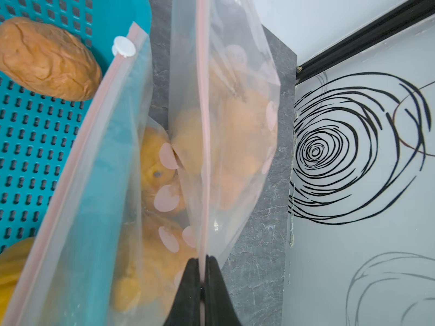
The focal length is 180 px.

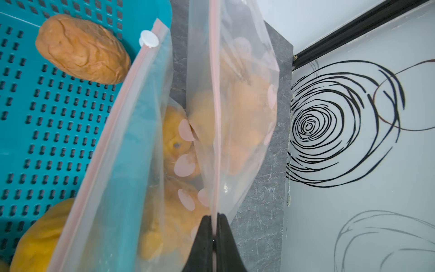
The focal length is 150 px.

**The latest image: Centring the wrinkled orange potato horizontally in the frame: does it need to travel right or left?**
right

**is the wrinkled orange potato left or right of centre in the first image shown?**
left

